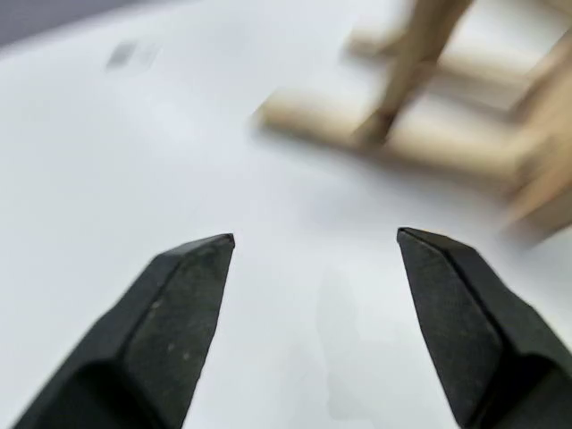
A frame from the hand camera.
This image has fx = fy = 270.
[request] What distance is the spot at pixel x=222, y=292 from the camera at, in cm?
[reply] 9.2 centimeters
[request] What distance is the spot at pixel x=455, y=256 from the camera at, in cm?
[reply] 6.8 centimeters
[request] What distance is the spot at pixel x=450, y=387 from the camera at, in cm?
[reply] 6.7 centimeters
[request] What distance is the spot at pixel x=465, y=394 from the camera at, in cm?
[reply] 6.2 centimeters
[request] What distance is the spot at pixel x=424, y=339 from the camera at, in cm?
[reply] 8.1 centimeters
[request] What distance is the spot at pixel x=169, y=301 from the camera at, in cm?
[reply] 6.2 centimeters
